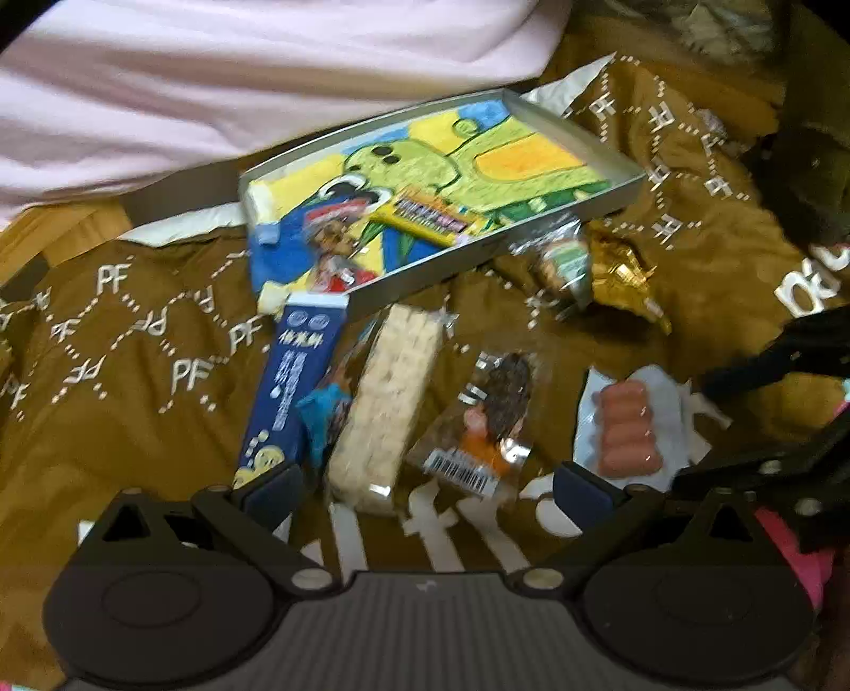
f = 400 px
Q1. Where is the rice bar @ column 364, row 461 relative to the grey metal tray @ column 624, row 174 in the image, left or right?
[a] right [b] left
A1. [b] left

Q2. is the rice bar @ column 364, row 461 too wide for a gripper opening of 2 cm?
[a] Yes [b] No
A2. [a] Yes

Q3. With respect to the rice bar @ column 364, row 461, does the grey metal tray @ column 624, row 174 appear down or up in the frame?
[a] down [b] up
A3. [b] up

